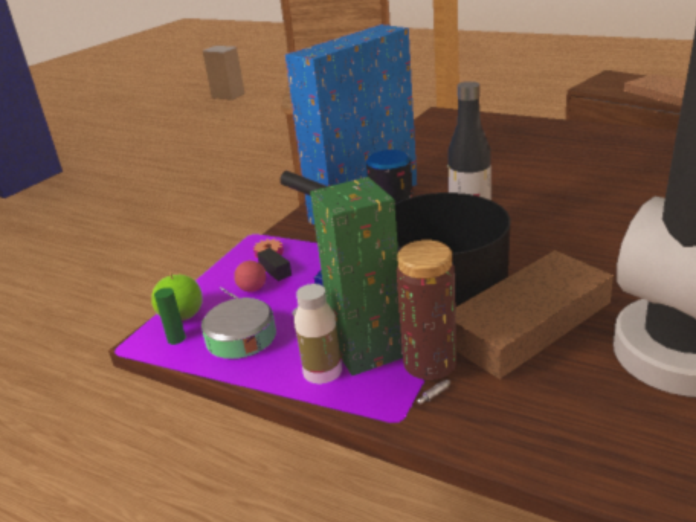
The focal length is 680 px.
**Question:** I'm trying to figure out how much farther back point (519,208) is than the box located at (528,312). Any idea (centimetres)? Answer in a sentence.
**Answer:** With the box located at (528,312) set to zero depth, point (519,208) sits at 31.1 centimeters.

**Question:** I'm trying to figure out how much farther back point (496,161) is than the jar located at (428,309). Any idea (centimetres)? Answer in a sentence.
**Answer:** With the jar located at (428,309) set to zero depth, point (496,161) sits at 55.5 centimeters.

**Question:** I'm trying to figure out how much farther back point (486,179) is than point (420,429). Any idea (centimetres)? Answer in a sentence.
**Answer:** With point (420,429) set to zero depth, point (486,179) sits at 25.9 centimeters.

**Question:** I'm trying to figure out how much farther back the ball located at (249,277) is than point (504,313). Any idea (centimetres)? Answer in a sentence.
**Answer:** With point (504,313) set to zero depth, the ball located at (249,277) sits at 14.6 centimeters.

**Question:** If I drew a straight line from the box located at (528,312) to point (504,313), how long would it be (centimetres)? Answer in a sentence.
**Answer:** Point (504,313) lies at a distance from the box located at (528,312) of about 2.8 centimeters.

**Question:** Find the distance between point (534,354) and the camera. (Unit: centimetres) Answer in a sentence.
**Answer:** The distance between the lens and point (534,354) is 76.2 centimeters.

